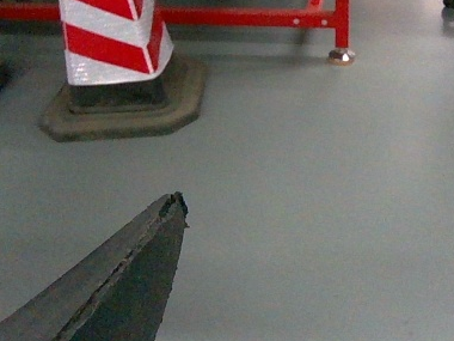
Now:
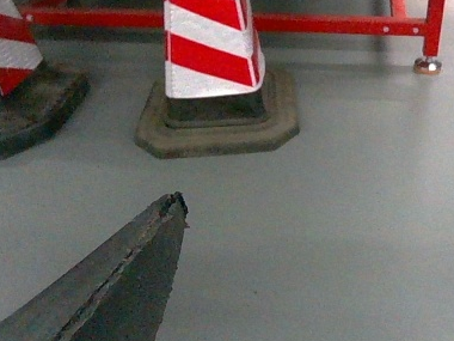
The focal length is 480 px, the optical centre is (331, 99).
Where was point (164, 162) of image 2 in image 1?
[61, 145]
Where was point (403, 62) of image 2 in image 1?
[319, 54]
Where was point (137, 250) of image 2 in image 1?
on the gripper
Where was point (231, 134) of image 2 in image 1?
[128, 119]
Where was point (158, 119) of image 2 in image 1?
[64, 105]
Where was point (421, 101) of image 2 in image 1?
[324, 89]
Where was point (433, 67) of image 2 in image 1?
[346, 58]
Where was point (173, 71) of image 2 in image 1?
[72, 59]
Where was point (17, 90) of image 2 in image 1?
out of view
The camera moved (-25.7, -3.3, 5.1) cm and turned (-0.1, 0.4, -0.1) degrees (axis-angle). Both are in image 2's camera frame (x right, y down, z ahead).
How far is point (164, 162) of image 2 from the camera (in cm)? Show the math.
Match in image 1: (61, 145)
Lens distortion: small
Without the rotation = (61, 145) rotated by (0.1, -0.4, 0.1) degrees = (57, 144)
Parallax in x = 57 - 164 = -107 px
Pixels from centre = 57 - 331 = -274 px
Depth = (focal length * move right - pixels from centre * move ahead) / parallax = (480 * (-25.7) - (-274) * 5.1) / (-107) = (-12336 - (-1397.4)) / (-107) = -10938.6 / (-107) = 102.2 cm
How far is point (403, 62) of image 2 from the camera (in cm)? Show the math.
Match in image 1: (319, 54)
Lens distortion: small
Without the rotation = (319, 54) rotated by (0.1, -0.4, 0.1) degrees = (316, 53)
Parallax in x = 316 - 403 = -87 px
Pixels from centre = 316 - 331 = -15 px
Depth = (focal length * move right - pixels from centre * move ahead) / parallax = (480 * (-25.7) - (-15) * 5.1) / (-87) = (-12336 - (-76.5)) / (-87) = -12259.5 / (-87) = 140.9 cm
